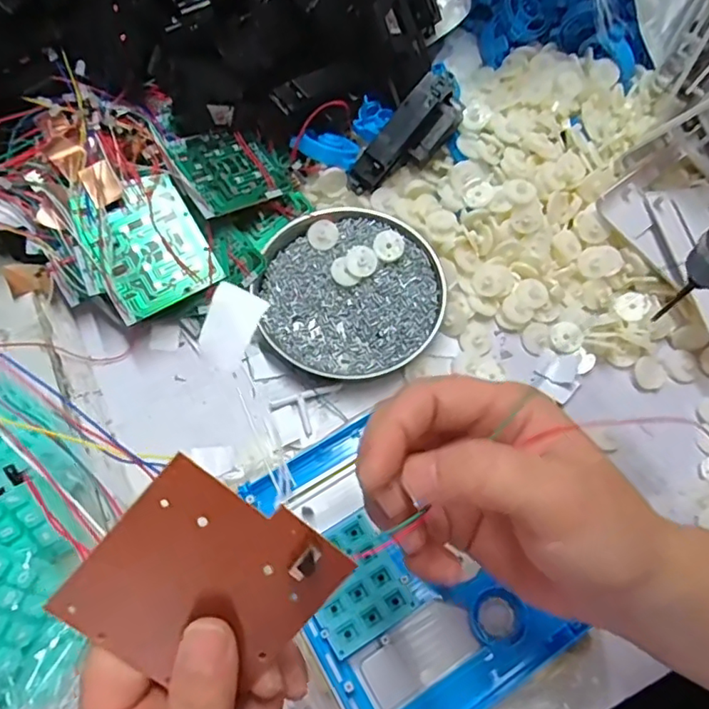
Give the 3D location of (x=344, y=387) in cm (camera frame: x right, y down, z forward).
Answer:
(-0.7, 2.3, 39.8)

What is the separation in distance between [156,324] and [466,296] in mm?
227

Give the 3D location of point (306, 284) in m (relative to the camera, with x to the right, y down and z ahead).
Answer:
(-0.036, -0.052, 0.425)

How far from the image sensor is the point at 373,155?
42.4cm

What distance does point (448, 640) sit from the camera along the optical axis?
310 millimetres

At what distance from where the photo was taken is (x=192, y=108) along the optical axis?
398 millimetres

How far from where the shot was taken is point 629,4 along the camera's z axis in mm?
424

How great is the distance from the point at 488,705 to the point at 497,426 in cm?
17.5

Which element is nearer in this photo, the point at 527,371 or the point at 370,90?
the point at 527,371

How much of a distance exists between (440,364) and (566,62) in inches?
11.22

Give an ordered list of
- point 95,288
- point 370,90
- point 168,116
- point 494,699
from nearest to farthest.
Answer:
1. point 494,699
2. point 95,288
3. point 168,116
4. point 370,90

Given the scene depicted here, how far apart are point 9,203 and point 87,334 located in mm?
101

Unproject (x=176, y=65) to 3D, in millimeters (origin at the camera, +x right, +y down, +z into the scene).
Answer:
(-120, -195, 384)

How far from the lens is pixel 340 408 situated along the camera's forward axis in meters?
0.39

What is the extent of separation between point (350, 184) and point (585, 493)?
32.2cm

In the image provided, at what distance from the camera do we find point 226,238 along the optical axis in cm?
40.3

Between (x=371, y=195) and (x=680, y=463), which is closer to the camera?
(x=680, y=463)

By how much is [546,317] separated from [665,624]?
247mm

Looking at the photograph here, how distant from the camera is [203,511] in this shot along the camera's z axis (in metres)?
0.19

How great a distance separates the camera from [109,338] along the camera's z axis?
41.0 cm

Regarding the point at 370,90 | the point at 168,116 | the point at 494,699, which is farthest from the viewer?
the point at 370,90

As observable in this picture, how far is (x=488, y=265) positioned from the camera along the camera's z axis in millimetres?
420

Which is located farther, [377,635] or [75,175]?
[75,175]
